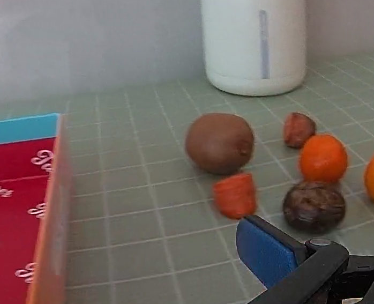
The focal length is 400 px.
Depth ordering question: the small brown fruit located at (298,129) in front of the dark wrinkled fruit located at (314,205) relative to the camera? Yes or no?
no
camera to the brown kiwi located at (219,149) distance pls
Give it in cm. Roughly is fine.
about 30 cm
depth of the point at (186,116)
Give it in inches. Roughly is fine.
about 17 in
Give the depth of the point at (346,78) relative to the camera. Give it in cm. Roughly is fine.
about 49 cm
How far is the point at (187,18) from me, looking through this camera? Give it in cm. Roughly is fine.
about 52 cm
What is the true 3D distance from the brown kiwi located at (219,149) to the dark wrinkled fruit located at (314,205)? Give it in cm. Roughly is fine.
about 9 cm
